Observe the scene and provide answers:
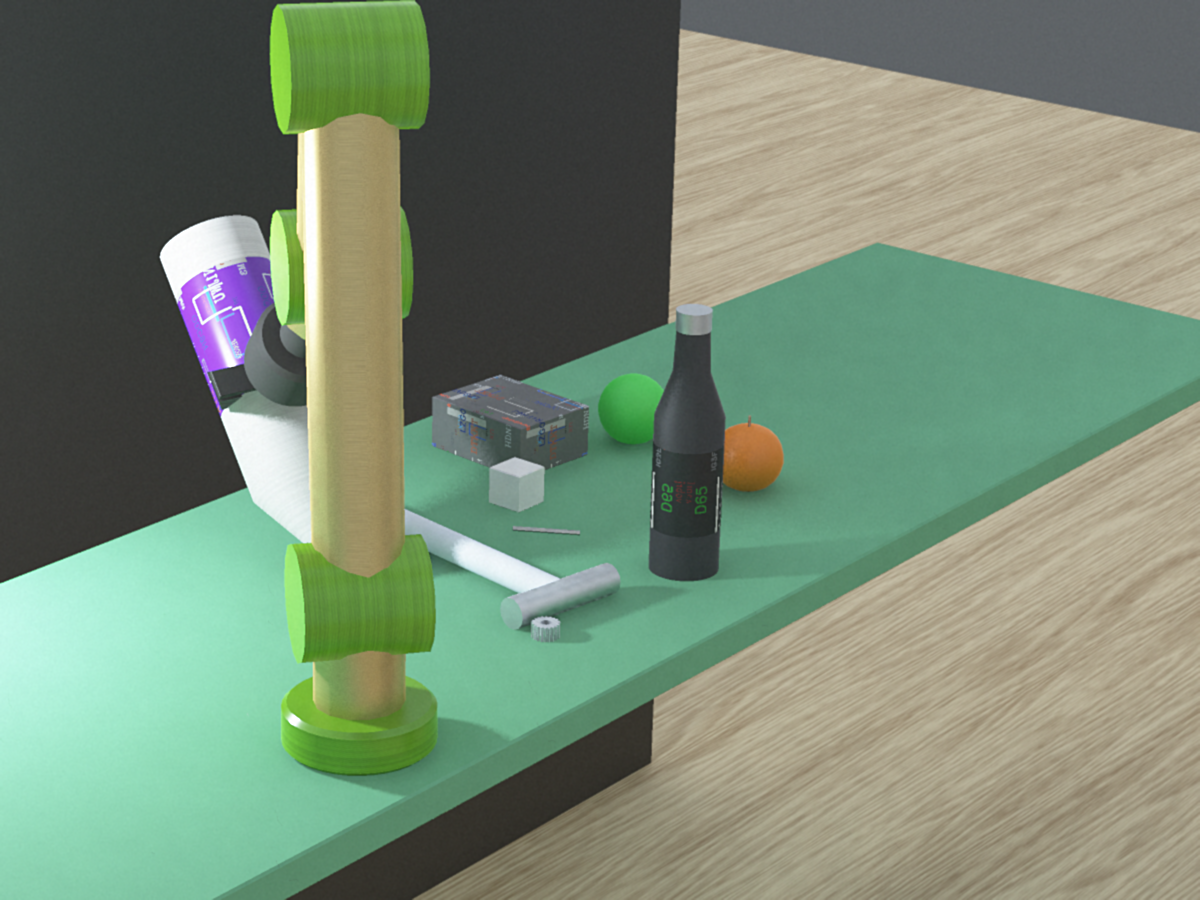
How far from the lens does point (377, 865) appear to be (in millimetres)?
3428

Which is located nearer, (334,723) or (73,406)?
(334,723)

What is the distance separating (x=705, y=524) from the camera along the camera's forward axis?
2438mm

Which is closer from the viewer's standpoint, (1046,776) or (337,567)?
(337,567)

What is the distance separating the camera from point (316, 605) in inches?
81.21

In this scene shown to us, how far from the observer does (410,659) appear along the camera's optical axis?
2293mm

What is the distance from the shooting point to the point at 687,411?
2.402 metres

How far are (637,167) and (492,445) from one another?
0.904m

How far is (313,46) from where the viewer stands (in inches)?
77.15

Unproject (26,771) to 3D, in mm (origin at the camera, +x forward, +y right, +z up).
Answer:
(2099, -413, -232)

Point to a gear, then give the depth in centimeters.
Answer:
(545, 629), 232.5 centimeters

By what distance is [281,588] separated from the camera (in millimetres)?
2415

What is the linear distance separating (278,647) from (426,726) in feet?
0.753

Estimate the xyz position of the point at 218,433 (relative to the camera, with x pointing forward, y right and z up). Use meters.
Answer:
(3.026, -0.396, 0.017)

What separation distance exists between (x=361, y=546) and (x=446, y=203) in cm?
121.0

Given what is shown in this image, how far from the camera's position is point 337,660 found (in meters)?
2.099

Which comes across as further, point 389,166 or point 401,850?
point 401,850

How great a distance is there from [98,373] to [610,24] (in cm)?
83.9
